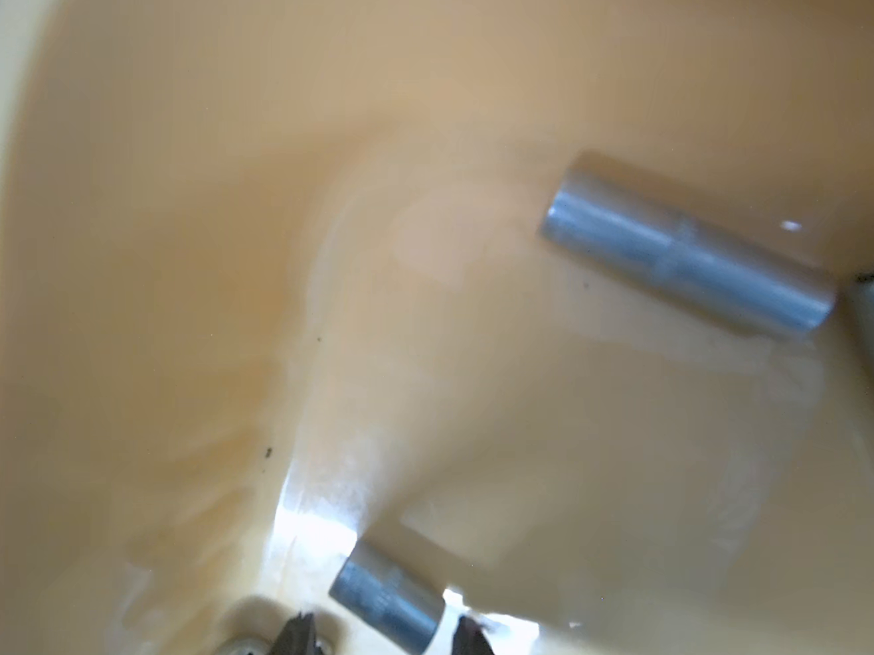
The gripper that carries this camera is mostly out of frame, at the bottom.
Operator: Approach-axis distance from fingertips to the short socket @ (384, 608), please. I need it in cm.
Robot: approx. 0.9 centimetres
